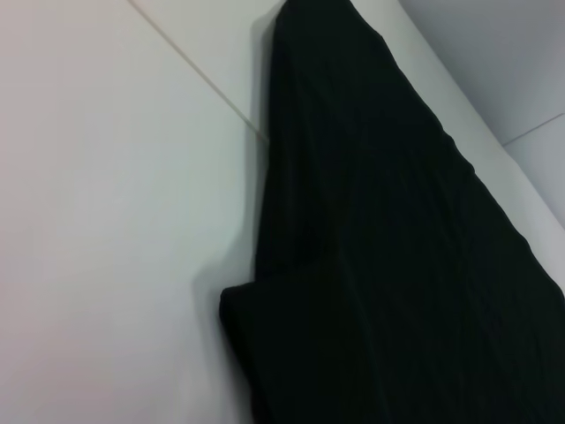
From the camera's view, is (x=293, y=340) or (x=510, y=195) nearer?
(x=293, y=340)

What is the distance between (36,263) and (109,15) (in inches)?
5.38

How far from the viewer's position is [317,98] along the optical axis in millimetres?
385

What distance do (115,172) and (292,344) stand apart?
10.2cm

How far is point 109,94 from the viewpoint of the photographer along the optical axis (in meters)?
0.225

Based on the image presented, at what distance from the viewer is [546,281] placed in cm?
65.2

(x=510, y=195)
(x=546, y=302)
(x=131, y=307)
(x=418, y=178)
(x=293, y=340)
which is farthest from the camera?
(x=510, y=195)

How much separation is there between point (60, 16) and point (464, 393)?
0.314 metres

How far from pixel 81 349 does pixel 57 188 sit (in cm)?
5.6

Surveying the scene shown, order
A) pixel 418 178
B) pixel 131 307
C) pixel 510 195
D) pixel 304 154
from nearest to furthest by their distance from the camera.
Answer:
pixel 131 307
pixel 304 154
pixel 418 178
pixel 510 195

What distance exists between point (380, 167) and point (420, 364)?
0.526ft

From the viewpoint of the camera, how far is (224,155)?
26.9 cm

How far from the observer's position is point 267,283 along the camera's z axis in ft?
0.786

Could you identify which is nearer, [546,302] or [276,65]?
[276,65]

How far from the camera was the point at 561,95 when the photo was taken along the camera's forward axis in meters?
0.834

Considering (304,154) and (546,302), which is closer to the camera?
(304,154)

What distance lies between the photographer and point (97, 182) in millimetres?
198

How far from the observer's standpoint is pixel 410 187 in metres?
0.453

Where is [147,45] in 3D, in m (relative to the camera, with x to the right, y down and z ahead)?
(-0.062, -0.082, 0.262)

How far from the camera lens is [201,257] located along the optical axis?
222 mm

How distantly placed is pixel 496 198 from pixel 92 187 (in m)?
0.596

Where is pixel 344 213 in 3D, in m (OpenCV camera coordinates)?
(0.043, -0.001, 0.336)

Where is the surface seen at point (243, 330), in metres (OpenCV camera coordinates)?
(-0.013, 0.046, 0.213)
